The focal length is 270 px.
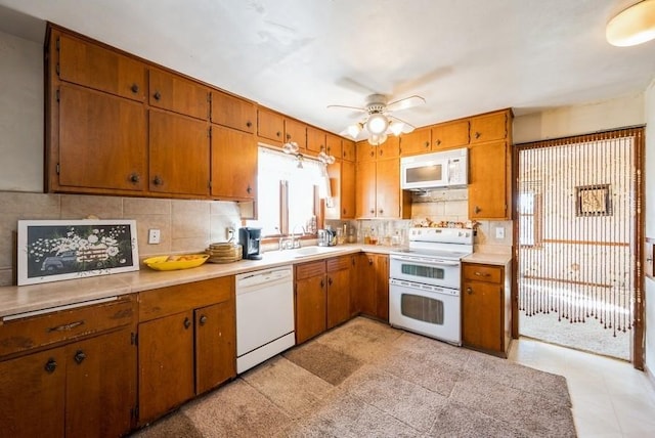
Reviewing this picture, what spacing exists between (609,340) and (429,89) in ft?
10.9

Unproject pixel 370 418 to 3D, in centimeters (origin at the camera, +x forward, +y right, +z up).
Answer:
(179, 29, -134)

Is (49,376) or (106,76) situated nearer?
(49,376)

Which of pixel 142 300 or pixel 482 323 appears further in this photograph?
pixel 482 323

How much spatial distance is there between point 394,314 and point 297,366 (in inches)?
53.1

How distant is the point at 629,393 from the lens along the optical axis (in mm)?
2057

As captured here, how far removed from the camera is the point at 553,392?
2.04 m

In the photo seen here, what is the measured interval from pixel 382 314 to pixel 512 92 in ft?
8.92

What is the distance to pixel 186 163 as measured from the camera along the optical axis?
2.18m

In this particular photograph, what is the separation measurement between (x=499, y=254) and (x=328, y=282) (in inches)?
77.8

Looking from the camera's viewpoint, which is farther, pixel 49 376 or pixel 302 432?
pixel 302 432

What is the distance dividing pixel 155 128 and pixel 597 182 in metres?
3.99

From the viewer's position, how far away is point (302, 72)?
2.07 metres

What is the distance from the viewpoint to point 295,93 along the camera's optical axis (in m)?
2.45

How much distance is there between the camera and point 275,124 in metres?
2.88

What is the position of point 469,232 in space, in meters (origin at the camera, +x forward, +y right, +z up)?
(3.15, 1.68, -0.16)

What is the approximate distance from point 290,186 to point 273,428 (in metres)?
2.55

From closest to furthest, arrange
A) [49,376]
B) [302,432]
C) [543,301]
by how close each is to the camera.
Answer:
[49,376] < [302,432] < [543,301]

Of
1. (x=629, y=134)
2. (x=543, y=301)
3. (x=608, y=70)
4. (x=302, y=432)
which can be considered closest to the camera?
(x=302, y=432)

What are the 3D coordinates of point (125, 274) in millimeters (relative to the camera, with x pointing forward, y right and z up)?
(1933, -1472, -406)

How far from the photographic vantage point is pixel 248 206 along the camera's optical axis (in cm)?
276

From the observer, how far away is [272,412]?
72.0 inches

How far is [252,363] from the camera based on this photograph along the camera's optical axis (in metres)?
2.28
